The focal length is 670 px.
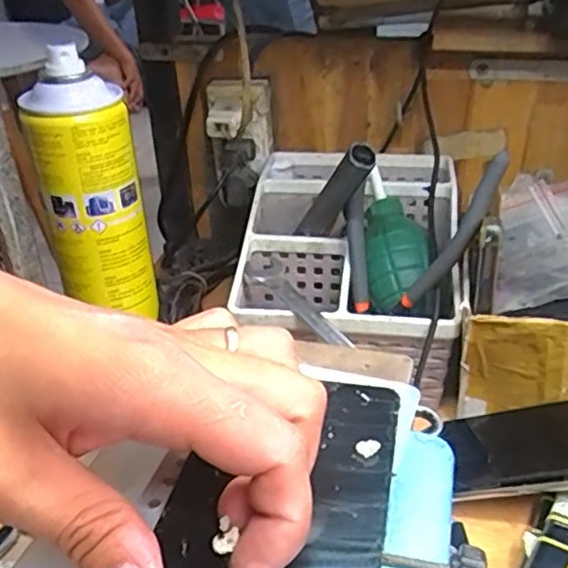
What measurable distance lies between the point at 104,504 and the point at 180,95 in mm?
456

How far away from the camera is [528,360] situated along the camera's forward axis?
1.280 ft

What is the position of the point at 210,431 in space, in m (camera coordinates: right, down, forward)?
(-0.020, 0.041, 0.180)

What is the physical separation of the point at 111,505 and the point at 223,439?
0.04 m

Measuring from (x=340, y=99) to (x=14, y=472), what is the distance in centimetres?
45.1

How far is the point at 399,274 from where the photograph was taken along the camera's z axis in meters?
0.44

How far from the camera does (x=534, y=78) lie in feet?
1.67

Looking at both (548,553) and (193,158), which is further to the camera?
(193,158)

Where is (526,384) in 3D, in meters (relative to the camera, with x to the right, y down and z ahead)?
(0.147, 0.061, 0.400)

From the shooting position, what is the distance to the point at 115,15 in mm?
2246

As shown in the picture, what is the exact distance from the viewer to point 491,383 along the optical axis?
1.336 feet

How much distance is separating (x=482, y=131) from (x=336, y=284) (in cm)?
18.3

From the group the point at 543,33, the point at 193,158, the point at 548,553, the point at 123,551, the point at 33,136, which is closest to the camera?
the point at 123,551

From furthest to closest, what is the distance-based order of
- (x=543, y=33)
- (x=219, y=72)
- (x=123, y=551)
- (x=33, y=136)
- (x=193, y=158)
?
(x=193, y=158), (x=219, y=72), (x=543, y=33), (x=33, y=136), (x=123, y=551)

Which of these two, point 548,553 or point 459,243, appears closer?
point 548,553

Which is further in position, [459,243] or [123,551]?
[459,243]

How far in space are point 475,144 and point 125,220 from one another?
293mm

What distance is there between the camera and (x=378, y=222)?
0.47m

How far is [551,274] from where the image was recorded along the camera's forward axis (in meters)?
0.44

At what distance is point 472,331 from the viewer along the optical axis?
1.272 feet

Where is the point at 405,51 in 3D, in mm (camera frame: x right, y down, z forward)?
(95, -179, 532)

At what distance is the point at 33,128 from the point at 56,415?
0.890 feet

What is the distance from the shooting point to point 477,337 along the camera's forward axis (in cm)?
38.9
